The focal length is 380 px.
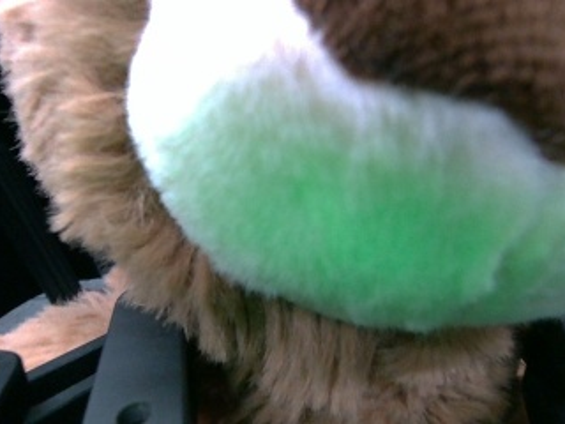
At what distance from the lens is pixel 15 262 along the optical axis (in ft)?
4.37

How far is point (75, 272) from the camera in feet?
4.65

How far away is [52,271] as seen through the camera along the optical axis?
1.34 meters

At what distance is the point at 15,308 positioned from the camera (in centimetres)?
140.1

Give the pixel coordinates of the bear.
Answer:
(357,219)

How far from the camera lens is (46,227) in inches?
50.03
